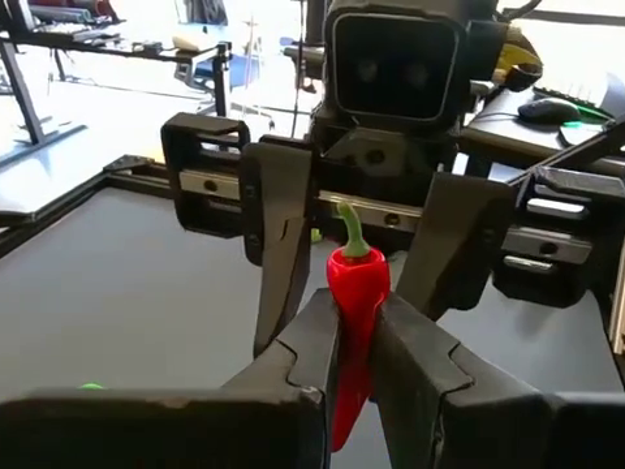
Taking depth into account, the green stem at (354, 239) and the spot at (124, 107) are 150.5 in apart.
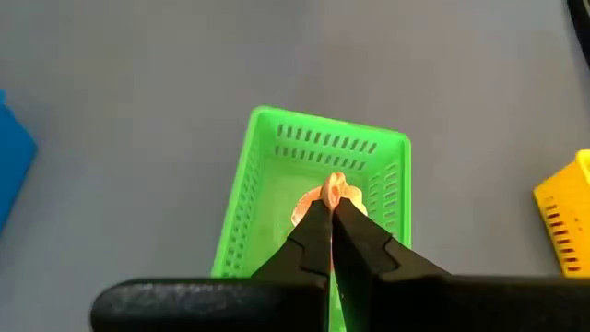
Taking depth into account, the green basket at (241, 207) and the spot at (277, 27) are 8.1 in apart.
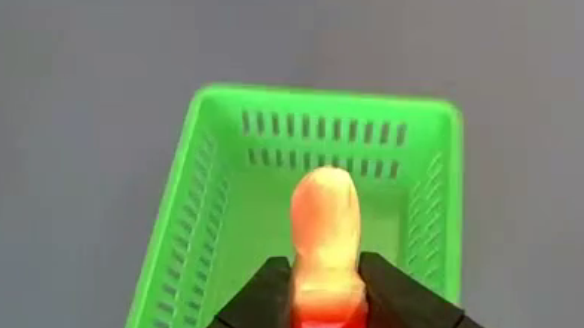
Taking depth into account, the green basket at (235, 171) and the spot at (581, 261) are 6.6 in apart.
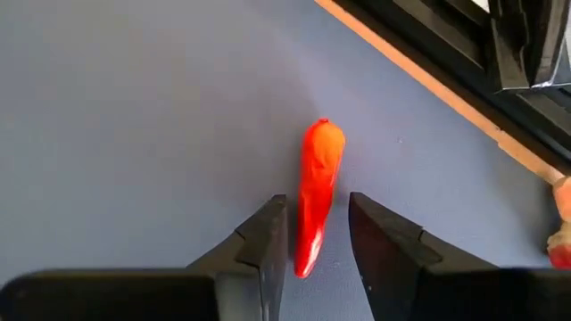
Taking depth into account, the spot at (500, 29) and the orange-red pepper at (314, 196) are 3.5 in apart.
